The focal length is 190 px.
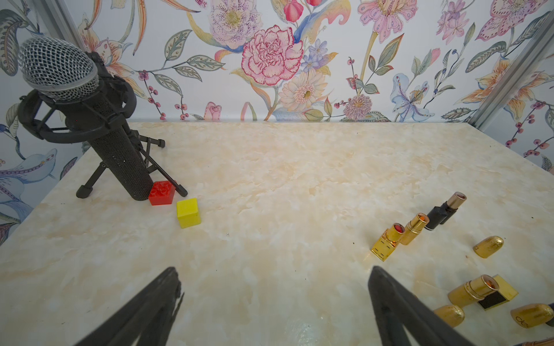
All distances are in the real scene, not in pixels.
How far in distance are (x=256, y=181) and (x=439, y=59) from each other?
2.074ft

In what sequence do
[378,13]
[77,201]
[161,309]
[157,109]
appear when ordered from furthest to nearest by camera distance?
[157,109] → [378,13] → [77,201] → [161,309]

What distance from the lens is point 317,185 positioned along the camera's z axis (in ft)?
1.32

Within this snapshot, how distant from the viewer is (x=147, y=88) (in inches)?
20.22

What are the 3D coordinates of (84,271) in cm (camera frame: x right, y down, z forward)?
(-24.6, 12.6, 25.2)

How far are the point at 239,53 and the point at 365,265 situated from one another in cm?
50.5

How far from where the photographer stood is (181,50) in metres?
0.47

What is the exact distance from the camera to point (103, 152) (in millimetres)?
243

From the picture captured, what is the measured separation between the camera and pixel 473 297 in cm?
23.6

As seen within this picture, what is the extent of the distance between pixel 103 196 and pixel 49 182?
0.17 meters

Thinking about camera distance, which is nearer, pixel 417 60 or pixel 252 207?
pixel 252 207

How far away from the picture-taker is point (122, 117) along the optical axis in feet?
0.68

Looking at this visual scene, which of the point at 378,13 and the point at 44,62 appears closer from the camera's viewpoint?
the point at 44,62

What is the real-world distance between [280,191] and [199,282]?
0.20m

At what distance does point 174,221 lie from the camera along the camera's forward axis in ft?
1.03

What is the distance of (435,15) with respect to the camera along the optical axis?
19.51 inches

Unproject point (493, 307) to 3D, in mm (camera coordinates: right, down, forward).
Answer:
(280, 167, 248)
